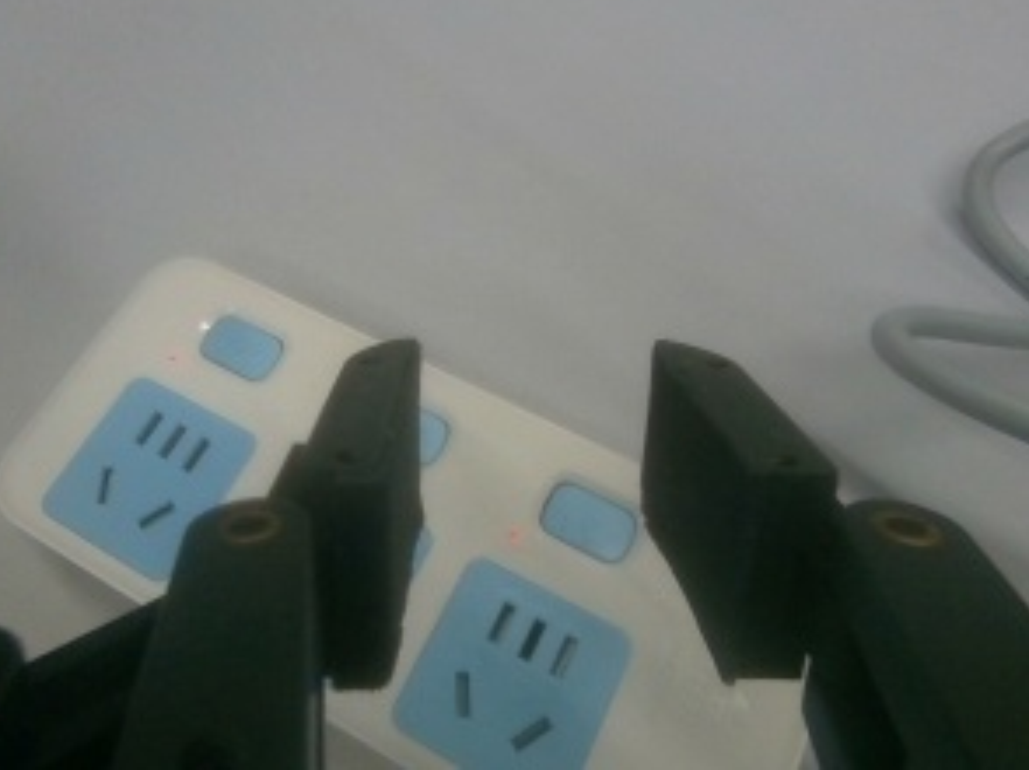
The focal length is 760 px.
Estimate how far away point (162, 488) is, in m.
0.16
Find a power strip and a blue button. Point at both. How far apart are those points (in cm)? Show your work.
Power strip: pixel (554, 659), depth ≈ 13.9 cm
Blue button: pixel (586, 516), depth ≈ 15.0 cm
Gap in the image plane ≈ 2.5 cm
Depth gap = 15.0 - 13.9 = 1.1 cm
Straight-line distance = sqrt(gap in the image plane^2 + depth gap^2) = sqrt(2.5^2 + 1.1^2) = 2.7 cm
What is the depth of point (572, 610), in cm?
14.3
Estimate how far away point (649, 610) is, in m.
0.14
